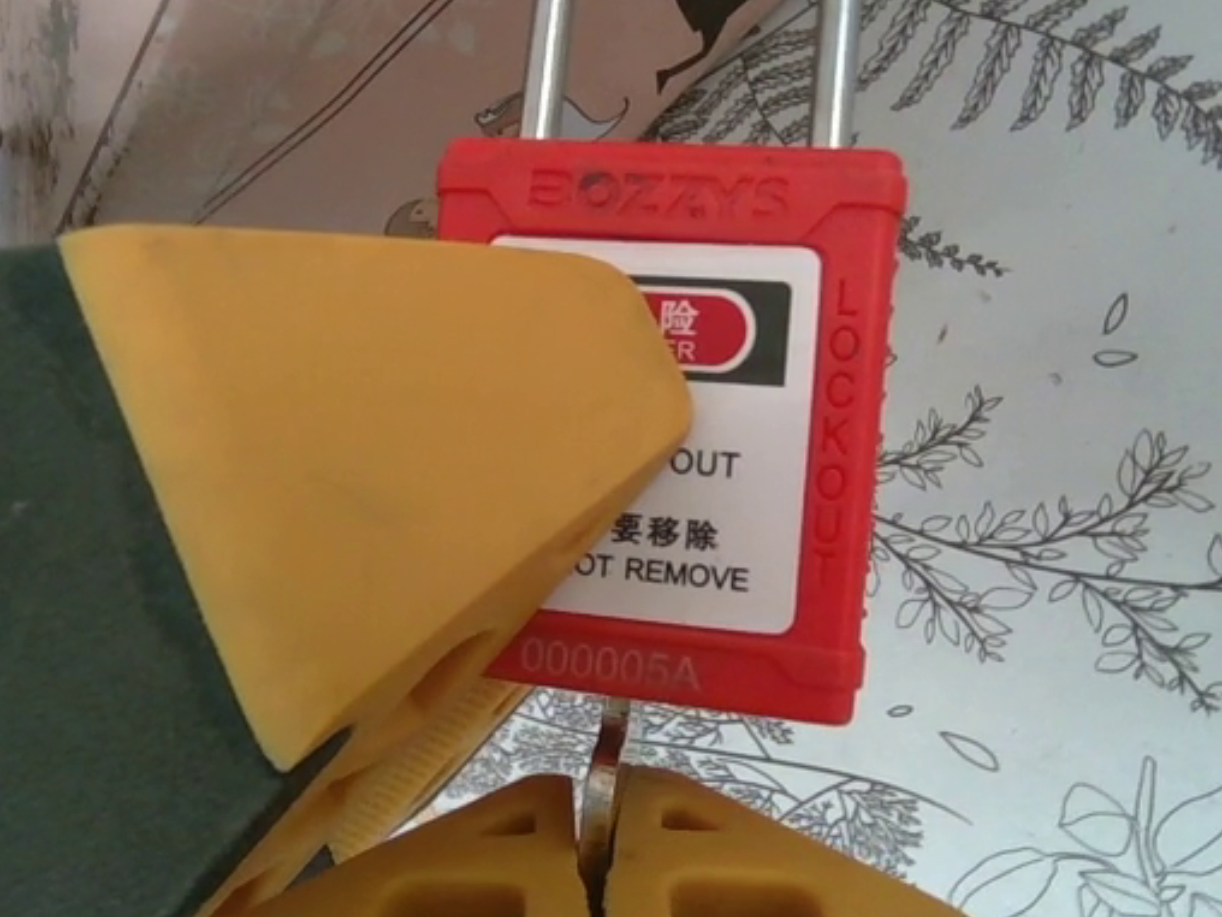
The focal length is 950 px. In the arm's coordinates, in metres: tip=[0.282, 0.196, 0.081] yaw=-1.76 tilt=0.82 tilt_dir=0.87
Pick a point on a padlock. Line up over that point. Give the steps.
Padlock: at (785, 460)
Spot straight below the gripper: (906, 674)
Offset right in the image ≈ 0.022 m (as if seen from straight overhead; perspective puts the point's pixel left of the landing spot)
Offset up in the image ≈ 0.037 m
Image right, in the arm's axes = (cos(yaw), sin(yaw)) = (cos(-1.76), sin(-1.76)) = (-0.188, -0.982)
Image up, in the arm's axes = (-sin(yaw), cos(yaw)) = (0.982, -0.188)
Move = offset right · image right + offset up · image up = 0.022 · (-0.188, -0.982) + 0.037 · (0.982, -0.188) = (0.032, -0.029) m
New position = tip + move = (0.282, 0.196) + (0.032, -0.029) = (0.314, 0.167) m
Distance to move = √(0.032² + (-0.029)²) = 0.043 m
Lined up before the move (within 0.02 m)? 0.043 ≥ 0.02, so no
